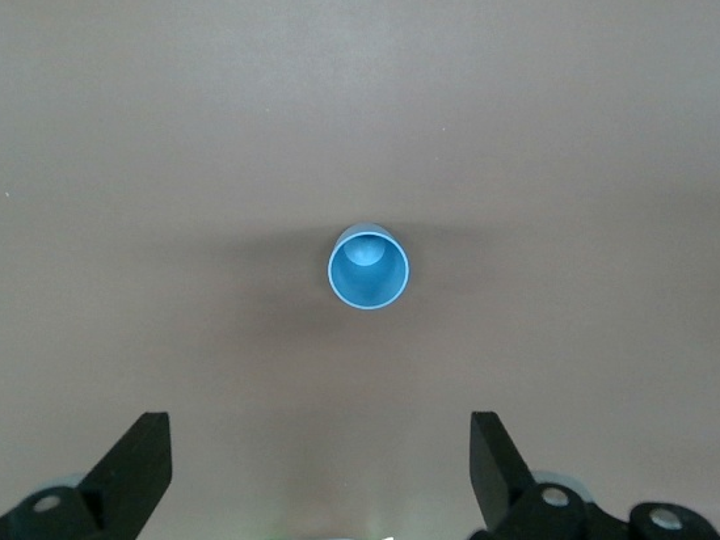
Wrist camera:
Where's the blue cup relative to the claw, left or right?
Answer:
Right, that's it.
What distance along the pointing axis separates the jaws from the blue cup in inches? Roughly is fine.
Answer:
Estimated 17 in.
